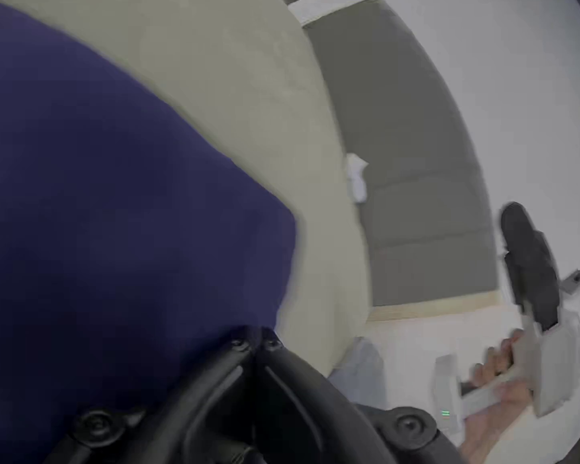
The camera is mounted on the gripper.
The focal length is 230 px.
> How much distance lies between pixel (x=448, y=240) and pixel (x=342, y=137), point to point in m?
A straight line from pixel (x=448, y=240) to pixel (x=342, y=137) would be 0.409 meters long.
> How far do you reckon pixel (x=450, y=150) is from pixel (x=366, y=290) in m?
A string stretched from pixel (x=450, y=150) to pixel (x=366, y=290) would measure 0.436 meters.
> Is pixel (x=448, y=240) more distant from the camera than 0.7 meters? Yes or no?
No
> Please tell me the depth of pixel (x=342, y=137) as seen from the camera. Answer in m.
The depth at pixel (x=342, y=137) is 0.639 meters.
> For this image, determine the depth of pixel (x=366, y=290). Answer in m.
Pixel (x=366, y=290) appears at a camera distance of 0.567 meters.
